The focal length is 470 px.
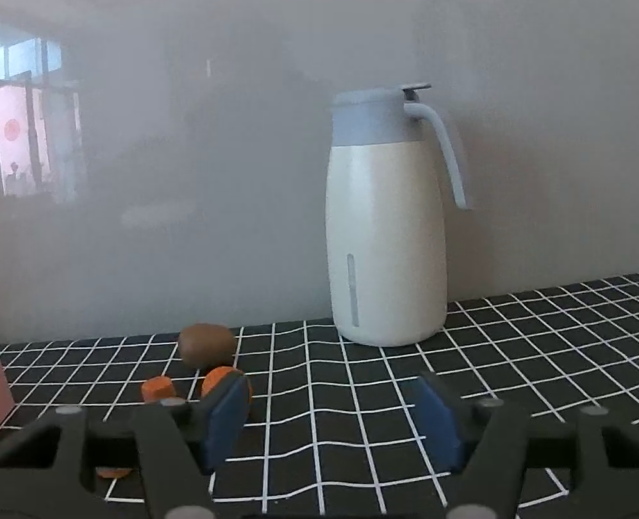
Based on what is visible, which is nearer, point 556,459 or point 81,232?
point 556,459

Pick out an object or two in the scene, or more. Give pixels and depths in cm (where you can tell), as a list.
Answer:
- kiwi (207,344): 47.3 cm
- tangerine (214,382)

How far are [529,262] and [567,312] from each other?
105mm

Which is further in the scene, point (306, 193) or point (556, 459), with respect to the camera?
point (306, 193)

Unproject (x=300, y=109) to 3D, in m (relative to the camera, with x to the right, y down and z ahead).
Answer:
(-0.023, -0.182, 0.563)

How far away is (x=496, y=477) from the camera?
6.5 cm

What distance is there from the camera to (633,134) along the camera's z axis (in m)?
0.574

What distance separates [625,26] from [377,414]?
2.103ft

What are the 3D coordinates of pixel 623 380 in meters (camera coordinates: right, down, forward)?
(0.273, 0.108, 0.358)

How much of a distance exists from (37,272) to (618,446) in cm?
69.4

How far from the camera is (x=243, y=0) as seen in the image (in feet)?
1.743

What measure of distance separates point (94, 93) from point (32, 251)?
235 mm

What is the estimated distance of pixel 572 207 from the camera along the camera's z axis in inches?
23.41

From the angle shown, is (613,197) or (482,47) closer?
(482,47)

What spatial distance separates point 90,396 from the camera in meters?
0.435

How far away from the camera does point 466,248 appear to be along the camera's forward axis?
0.602 m

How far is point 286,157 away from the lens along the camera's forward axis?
575mm

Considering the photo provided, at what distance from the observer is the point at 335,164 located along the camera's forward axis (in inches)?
19.20
